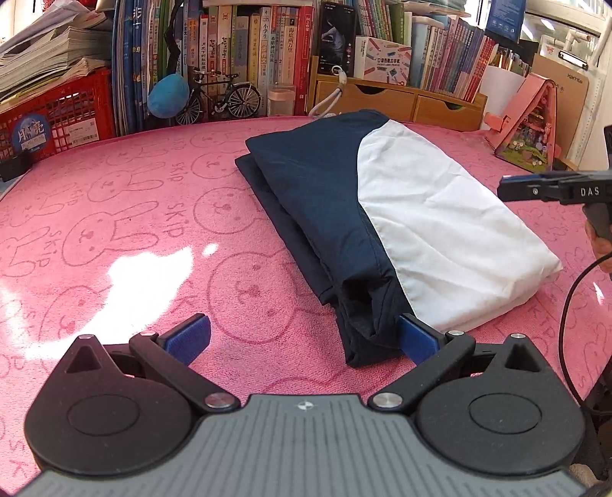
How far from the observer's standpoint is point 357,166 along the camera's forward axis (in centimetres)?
23.5

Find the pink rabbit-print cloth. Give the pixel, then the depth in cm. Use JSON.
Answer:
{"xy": [134, 237], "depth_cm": 21.2}

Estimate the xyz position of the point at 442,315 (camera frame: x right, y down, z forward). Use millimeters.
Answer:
(83, 41, 156)

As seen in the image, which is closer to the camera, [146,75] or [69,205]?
[69,205]

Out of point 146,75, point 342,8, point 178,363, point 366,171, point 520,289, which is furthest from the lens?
point 342,8

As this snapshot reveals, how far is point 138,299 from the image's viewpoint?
0.167m

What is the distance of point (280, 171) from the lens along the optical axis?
23.0cm

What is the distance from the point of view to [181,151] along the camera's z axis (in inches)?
13.84

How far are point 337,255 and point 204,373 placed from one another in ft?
0.317

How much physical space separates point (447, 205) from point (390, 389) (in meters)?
0.199

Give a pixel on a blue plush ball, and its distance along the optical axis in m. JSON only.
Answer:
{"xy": [168, 96], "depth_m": 0.367}

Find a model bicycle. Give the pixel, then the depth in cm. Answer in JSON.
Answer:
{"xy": [223, 98], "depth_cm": 45.0}

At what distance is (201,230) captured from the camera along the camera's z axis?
227 mm

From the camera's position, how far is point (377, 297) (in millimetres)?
133

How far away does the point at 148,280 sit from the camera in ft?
0.592

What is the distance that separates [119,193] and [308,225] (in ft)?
0.752

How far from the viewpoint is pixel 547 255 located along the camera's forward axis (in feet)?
0.619

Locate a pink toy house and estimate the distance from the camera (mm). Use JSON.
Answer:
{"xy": [528, 126], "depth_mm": 463}

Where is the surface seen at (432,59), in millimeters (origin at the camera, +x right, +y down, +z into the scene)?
(290, -432, 500)

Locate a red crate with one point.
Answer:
[57,111]

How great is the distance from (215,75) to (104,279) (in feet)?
1.374
